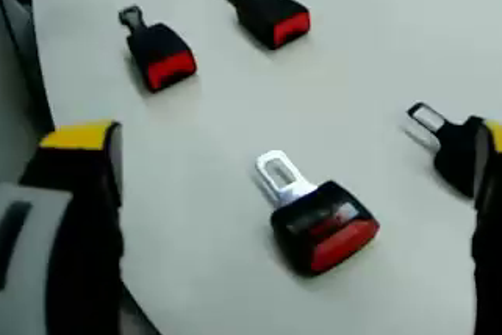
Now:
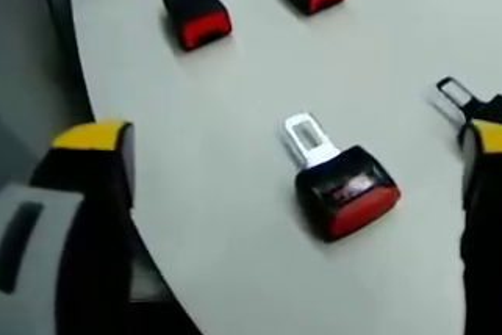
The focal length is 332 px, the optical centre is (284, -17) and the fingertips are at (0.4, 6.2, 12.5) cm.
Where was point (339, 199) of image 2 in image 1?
[317, 235]
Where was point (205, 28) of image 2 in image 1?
[170, 69]
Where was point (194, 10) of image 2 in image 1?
[158, 50]
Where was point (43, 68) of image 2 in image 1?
[10, 107]
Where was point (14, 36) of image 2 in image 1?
out of view
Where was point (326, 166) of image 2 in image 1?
[300, 203]
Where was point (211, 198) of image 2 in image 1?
[189, 238]
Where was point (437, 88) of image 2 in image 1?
[408, 115]
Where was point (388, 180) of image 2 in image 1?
[365, 213]
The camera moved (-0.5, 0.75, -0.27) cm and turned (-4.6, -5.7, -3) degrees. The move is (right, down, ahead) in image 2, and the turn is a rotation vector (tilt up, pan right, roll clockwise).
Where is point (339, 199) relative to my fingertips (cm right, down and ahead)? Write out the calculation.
Same point in image 1: (317, 235)
Lens distortion: too large to triangulate
Depth ≈ 14.4 cm
Right of the camera ≈ 2.9 cm
Down from the camera ≈ 11.2 cm
From the fingertips = (right, down, depth) - fingertips = (2.9, 11.2, 14.4) - (0.4, 6.2, 12.5) = (2.5, 5.0, 1.9) cm
If I closed now, would that point be between the fingertips? no
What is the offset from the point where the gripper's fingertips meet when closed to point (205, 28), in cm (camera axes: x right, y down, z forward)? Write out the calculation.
Same point in image 1: (170, 69)
Lens distortion: small
With the camera's turn undone = (170, 69) rotated by (4.6, 5.7, 3) degrees = (204, 34)
Disparity in y = 34 - 28 = 6 px, too small to triangulate
Depth ≈ 27.6 cm
Right of the camera ≈ -6.8 cm
Down from the camera ≈ 3.9 cm
From the fingertips = (right, down, depth) - fingertips = (-6.8, 3.9, 27.6) - (0.4, 6.2, 12.5) = (-7.2, -2.3, 15.1) cm
If I closed now, would that point be between the fingertips? no
